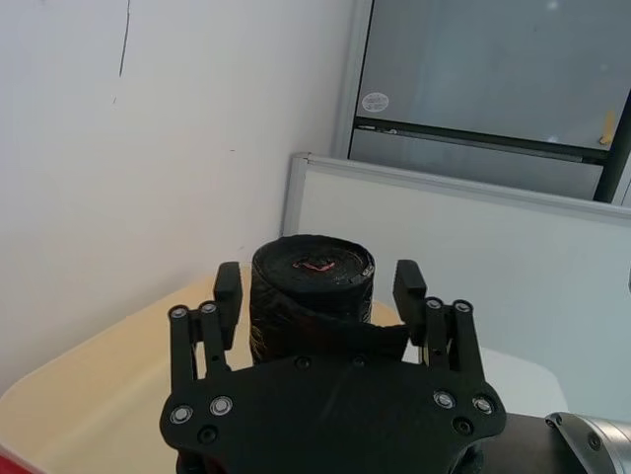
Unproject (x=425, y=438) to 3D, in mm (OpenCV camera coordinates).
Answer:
(27, 48, 94)

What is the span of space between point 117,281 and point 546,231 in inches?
26.30

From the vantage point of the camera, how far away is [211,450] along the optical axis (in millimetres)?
91

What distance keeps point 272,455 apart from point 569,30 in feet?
3.398

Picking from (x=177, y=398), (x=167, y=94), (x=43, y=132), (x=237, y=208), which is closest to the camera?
(x=177, y=398)

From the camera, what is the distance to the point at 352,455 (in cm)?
9.0

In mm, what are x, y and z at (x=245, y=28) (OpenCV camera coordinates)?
(-98, -296, 537)

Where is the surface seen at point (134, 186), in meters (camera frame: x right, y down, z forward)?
(-0.195, -0.060, 0.416)

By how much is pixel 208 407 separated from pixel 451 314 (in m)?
0.094

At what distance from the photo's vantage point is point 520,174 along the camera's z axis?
901mm

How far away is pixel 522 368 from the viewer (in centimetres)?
56.6

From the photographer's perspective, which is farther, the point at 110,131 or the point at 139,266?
the point at 139,266

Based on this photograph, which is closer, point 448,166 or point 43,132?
point 43,132

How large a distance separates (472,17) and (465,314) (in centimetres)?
93.5

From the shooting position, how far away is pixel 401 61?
0.922 m

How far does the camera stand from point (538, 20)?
82.6cm

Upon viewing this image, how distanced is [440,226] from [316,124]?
0.346 meters

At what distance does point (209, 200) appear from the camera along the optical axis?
0.550 meters

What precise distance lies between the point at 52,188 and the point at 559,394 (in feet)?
2.096

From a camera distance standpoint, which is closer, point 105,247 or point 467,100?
point 105,247

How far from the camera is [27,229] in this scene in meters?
0.319

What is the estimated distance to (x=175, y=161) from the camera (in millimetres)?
468

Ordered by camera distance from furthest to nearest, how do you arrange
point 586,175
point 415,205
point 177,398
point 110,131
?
point 586,175, point 415,205, point 110,131, point 177,398
